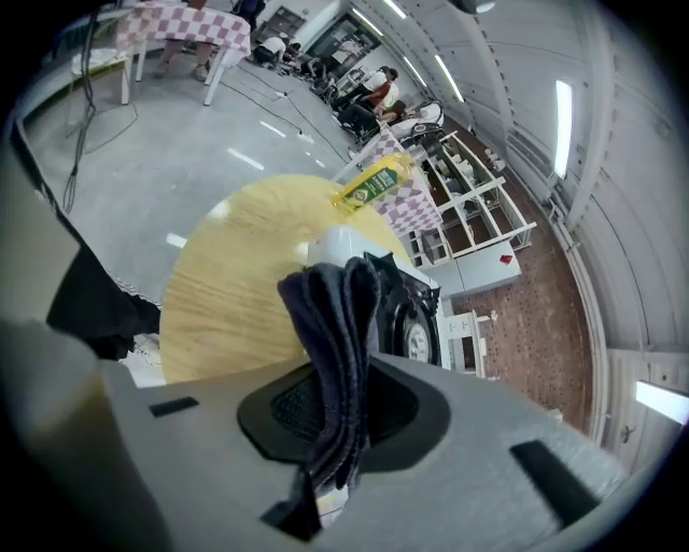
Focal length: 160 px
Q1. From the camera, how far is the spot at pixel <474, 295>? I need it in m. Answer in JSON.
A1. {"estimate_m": 2.41}

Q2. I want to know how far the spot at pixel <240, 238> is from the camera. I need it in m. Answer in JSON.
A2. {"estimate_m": 0.16}

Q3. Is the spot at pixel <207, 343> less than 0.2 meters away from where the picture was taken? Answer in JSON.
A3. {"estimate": true}

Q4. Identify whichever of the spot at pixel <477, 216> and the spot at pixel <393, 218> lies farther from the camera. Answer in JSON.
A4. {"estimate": "spot at pixel <477, 216>"}

